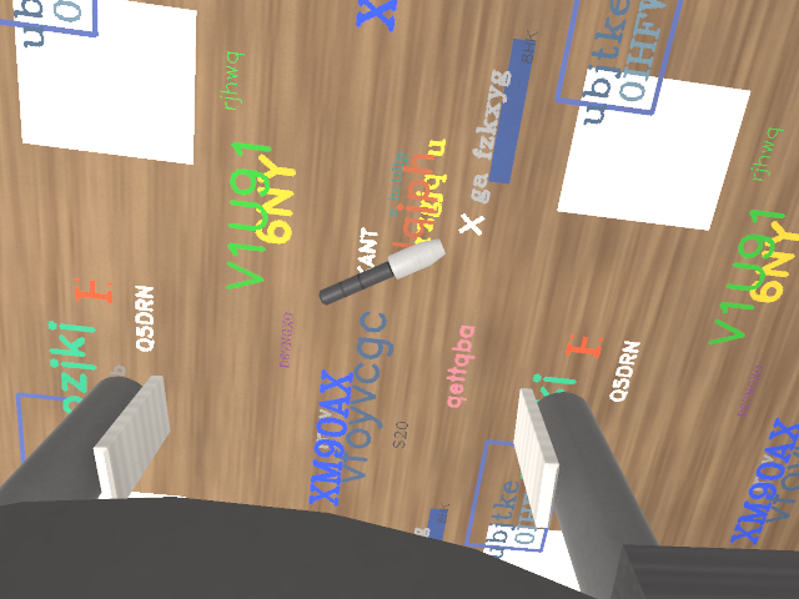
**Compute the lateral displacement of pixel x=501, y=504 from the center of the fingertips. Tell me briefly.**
Something like 2.1 inches right.

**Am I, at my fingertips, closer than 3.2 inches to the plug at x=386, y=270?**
nope

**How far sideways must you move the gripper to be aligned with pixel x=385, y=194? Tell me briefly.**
About 0.1 inches right.

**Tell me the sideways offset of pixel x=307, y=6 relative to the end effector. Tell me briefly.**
About 0.9 inches left.

